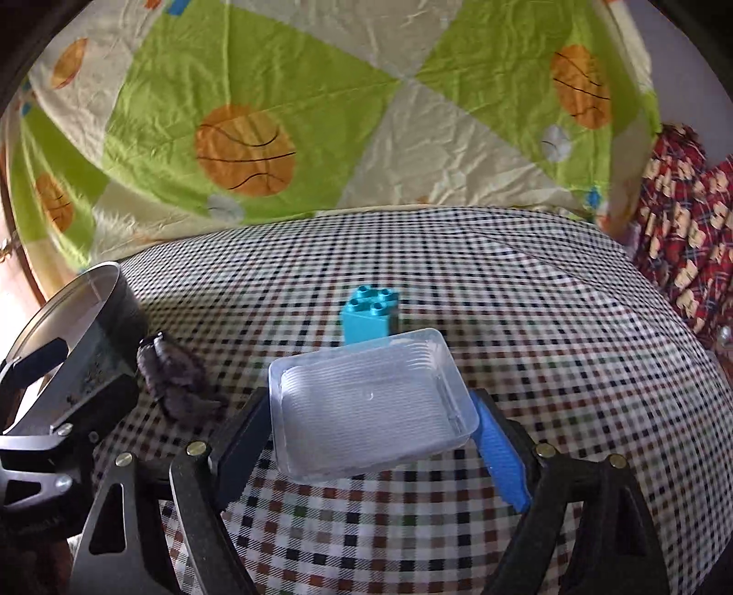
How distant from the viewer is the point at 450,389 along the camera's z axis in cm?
10.6

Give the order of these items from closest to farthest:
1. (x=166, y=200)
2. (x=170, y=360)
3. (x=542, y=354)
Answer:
(x=170, y=360) → (x=542, y=354) → (x=166, y=200)

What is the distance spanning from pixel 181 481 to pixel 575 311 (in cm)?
30.5

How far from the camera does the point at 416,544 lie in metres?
0.10

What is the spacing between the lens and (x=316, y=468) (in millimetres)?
90

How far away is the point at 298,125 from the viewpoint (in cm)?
31.6

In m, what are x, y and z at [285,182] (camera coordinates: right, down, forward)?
(-0.127, -0.200, 0.377)

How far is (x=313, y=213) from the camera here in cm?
42.4

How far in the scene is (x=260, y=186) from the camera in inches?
14.85

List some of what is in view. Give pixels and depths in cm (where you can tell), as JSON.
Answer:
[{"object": "clear plastic box", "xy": [357, 385]}, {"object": "blue toy brick", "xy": [368, 316], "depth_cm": 17.7}]

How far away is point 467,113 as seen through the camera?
0.31m

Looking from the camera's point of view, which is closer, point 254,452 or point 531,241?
point 254,452

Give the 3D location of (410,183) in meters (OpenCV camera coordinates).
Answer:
(0.062, -0.202, 0.394)

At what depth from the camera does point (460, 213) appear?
389 mm

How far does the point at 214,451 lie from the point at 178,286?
0.32 metres

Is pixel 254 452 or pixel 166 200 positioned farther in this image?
pixel 166 200

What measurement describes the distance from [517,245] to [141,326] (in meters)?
0.45

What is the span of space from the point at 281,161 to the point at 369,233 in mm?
174
